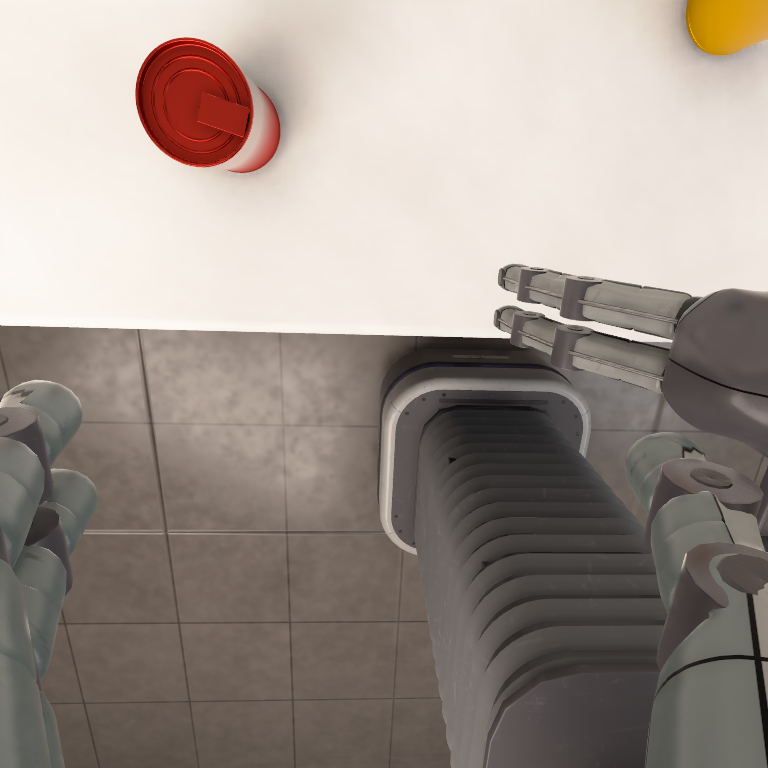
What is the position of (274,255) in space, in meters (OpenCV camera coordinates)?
(-0.082, -0.096, 0.379)

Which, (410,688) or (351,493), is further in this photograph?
(410,688)

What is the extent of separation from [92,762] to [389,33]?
2.424 m

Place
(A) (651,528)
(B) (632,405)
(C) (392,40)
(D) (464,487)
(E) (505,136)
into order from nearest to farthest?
1. (A) (651,528)
2. (C) (392,40)
3. (E) (505,136)
4. (D) (464,487)
5. (B) (632,405)

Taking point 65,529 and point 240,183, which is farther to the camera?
point 240,183

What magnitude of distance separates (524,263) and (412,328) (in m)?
0.099

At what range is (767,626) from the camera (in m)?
0.066

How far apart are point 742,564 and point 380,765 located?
230.6cm

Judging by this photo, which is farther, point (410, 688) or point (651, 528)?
point (410, 688)

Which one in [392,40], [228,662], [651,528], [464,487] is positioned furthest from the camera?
[228,662]

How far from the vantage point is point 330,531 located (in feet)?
4.996

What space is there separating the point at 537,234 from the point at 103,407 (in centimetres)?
130.6

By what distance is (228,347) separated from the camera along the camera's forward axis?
1.307 metres

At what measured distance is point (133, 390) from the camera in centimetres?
133.7

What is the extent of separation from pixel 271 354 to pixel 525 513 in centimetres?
80.1

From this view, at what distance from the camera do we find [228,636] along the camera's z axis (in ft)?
5.413

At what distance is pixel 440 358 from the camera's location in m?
1.220

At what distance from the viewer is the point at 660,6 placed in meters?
0.334

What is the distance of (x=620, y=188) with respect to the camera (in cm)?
37.3

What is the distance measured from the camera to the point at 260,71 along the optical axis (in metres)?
0.337

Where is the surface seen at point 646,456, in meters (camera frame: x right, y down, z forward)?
(0.063, 0.017, 0.122)

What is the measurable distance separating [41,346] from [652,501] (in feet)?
4.910

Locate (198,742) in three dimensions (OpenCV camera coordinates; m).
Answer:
(-0.663, 1.281, 1.818)
